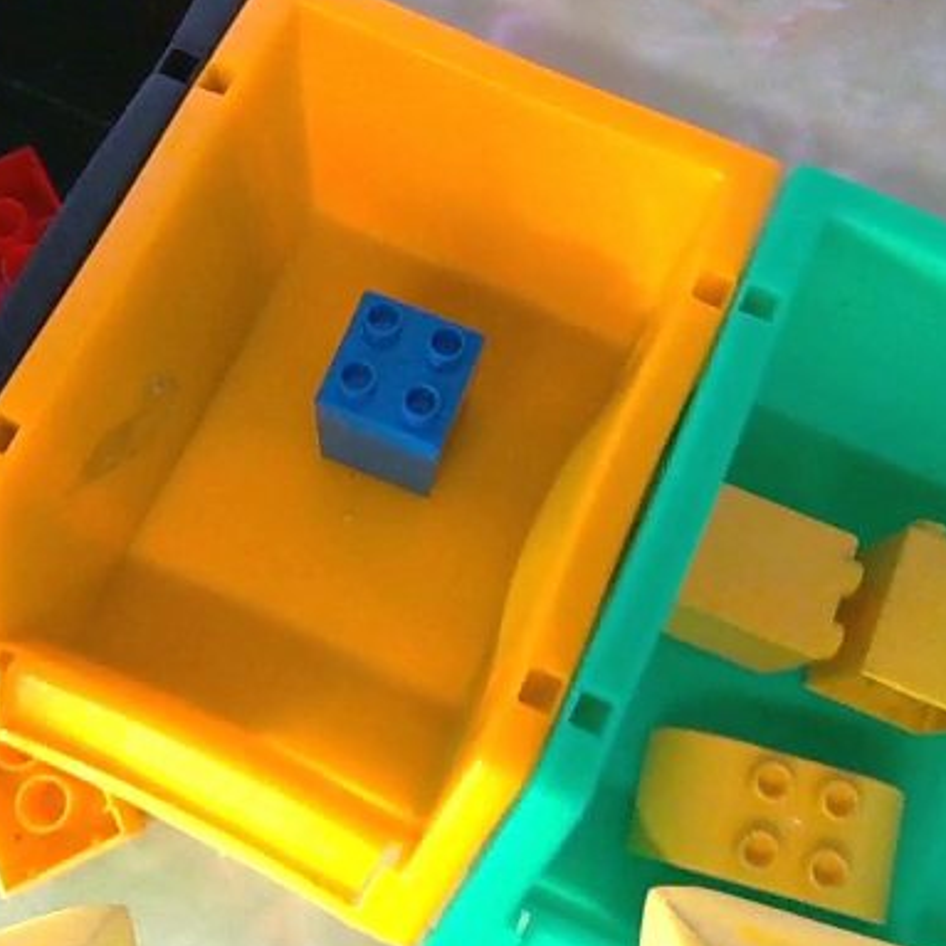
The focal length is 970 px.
**Direction check: does moving the green container located at (902, 371) to the orange container located at (305, 660) mean going left or right in the image?
(A) right (B) left**
B

**Relative to the orange-yellow brick located at (784, 823), tell me if the orange container located at (305, 660) is right or left in the image.
(A) left (B) right**
A

**Tell me whether the orange-yellow brick located at (784, 823) needs to go down or up in the image to reach the orange container located at (305, 660).
(A) down (B) up**
B

**Up or down: where is the orange container located at (305, 660) in the image relative to the green container located at (902, 371)?
(A) down (B) up**
A

